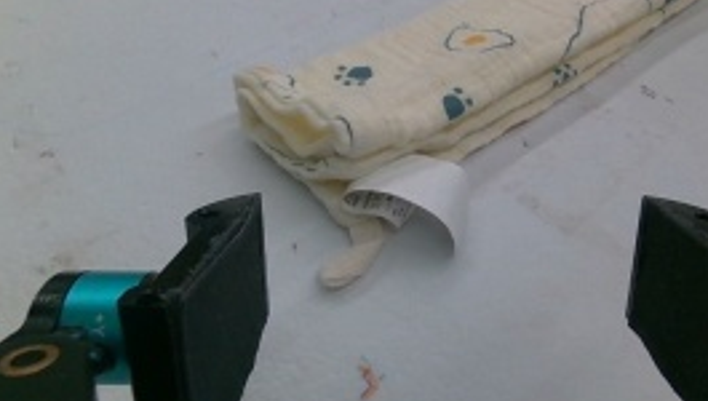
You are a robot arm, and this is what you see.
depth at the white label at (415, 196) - 19 centimetres
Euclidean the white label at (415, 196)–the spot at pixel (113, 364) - 12 centimetres
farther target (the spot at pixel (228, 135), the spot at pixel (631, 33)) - The spot at pixel (631, 33)
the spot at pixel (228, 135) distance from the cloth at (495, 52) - 11 centimetres
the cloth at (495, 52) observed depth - 23 centimetres
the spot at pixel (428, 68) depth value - 23 centimetres
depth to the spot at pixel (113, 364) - 8 centimetres
